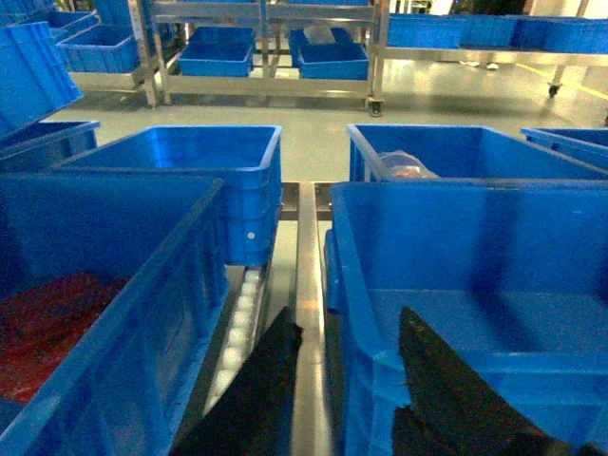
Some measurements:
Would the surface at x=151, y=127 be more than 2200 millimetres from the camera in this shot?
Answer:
No
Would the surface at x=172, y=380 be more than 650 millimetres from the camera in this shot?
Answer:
No
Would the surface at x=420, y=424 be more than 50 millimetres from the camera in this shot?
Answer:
Yes
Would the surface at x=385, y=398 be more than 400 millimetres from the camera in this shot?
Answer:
No
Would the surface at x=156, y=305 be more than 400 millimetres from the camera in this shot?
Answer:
No
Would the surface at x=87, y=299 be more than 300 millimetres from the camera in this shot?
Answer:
Yes
